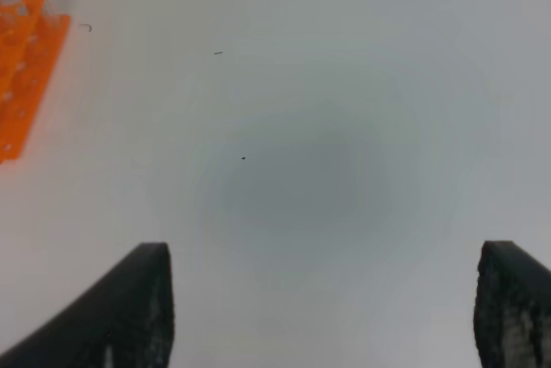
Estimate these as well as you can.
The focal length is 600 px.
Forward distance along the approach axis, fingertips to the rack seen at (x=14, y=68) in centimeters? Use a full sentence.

Along the gripper's pointing direction, the rack seen at (x=14, y=68) lies ahead of the fingertips by 33.0 centimeters.

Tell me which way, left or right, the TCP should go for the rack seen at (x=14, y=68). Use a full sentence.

Horizontally, the rack seen at (x=14, y=68) is offset from the gripper to the left.

